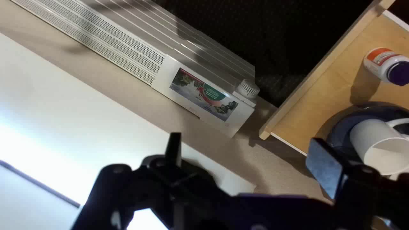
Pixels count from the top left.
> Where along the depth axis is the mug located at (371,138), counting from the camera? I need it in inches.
19.3
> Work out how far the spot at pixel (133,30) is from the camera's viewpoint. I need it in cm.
73.4
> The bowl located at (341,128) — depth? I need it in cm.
56.9
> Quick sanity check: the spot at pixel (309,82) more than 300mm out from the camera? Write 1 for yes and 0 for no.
1
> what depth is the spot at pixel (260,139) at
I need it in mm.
849
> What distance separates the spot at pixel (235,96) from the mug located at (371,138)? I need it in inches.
13.9
